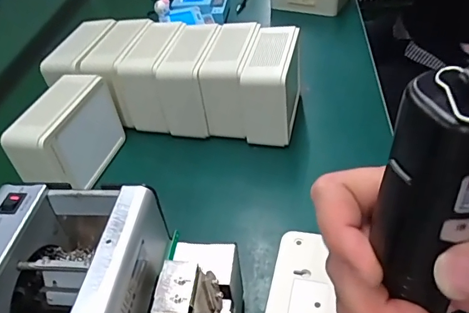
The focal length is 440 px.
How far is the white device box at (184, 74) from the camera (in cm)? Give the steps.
Edges: (188, 25), (180, 136)
True size ≈ 15.4 cm
Size in pixels = sqrt((188 - 180)^2 + (136 - 25)^2) = 111 px
Distance from the camera = focal length * true size / size in pixels = 440 * 15.4 / 111 = 61.0 cm
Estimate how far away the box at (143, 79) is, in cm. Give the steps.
Edges: (153, 22), (137, 130)
True size ≈ 15.5 cm
Size in pixels = sqrt((153 - 137)^2 + (130 - 22)^2) = 109 px
Distance from the camera = focal length * true size / size in pixels = 440 * 15.5 / 109 = 62.6 cm
